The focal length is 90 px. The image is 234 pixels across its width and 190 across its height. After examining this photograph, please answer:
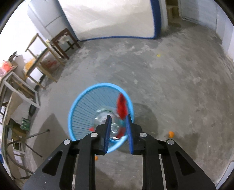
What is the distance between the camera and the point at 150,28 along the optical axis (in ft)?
2.00

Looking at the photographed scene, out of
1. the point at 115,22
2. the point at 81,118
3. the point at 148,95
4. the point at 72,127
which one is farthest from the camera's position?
the point at 115,22

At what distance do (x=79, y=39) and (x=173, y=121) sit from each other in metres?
1.80

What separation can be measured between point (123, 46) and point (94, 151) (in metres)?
0.90

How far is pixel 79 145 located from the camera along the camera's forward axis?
0.07 metres

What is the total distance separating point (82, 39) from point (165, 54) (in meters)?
1.39

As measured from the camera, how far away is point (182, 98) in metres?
0.39

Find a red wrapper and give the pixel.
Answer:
[121, 105]

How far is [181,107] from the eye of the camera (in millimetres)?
376

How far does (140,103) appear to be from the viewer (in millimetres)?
461

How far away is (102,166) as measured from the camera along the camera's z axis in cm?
35.2

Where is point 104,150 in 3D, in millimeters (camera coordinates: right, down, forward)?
(-13, 45, 65)

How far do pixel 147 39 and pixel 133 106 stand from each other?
697 mm

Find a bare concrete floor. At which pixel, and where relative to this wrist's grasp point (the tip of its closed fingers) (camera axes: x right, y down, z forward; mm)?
(168, 82), offset (281, -119, 336)

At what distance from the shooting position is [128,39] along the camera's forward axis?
81.5 centimetres

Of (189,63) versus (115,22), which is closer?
(189,63)

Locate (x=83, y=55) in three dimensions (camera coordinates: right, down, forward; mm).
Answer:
(-447, -504, 965)

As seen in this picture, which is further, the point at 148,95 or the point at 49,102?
the point at 49,102

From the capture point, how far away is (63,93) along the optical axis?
0.74 meters
